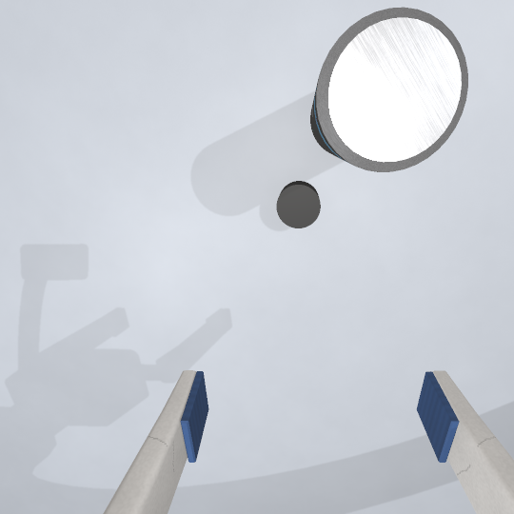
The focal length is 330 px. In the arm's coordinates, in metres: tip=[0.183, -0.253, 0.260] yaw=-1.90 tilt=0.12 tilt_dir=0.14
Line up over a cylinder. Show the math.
Cylinder: at (298, 205)
Going straight down, the gripper lands at: (308, 248)
Gap right in the image: about -0.009 m
Gap up in the image: about 0.040 m
Image right, in the arm's axes = (cos(yaw), sin(yaw)) = (cos(-1.90), sin(-1.90)) = (-0.323, -0.946)
Image up, in the arm's axes = (-sin(yaw), cos(yaw)) = (0.946, -0.323)
Move = gap right * image right + gap up * image up = -0.009 * (-0.323, -0.946) + 0.040 * (0.946, -0.323) = (0.041, -0.004) m
New position = tip + move = (0.183, -0.253) + (0.041, -0.004) = (0.224, -0.257) m
Length of the move = sqrt(0.041^2 + (-0.004)^2) = 0.041 m
Lined up before moving (within 0.02 m)? 0.041 >= 0.02, so no
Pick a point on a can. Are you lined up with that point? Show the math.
Can: at (390, 90)
Going straight down, the gripper lands at: (308, 248)
Gap right in the image: about 0.025 m
Gap up in the image: about 0.101 m
Image right, in the arm's axes = (cos(yaw), sin(yaw)) = (cos(-1.90), sin(-1.90)) = (-0.323, -0.946)
Image up, in the arm's axes = (-sin(yaw), cos(yaw)) = (0.946, -0.323)
Move = gap right * image right + gap up * image up = 0.025 * (-0.323, -0.946) + 0.101 * (0.946, -0.323) = (0.087, -0.056) m
New position = tip + move = (0.183, -0.253) + (0.087, -0.056) = (0.270, -0.309) m
Length of the move = sqrt(0.087^2 + (-0.056)^2) = 0.103 m
Lined up (within 0.02 m)? 0.103 >= 0.02, so no
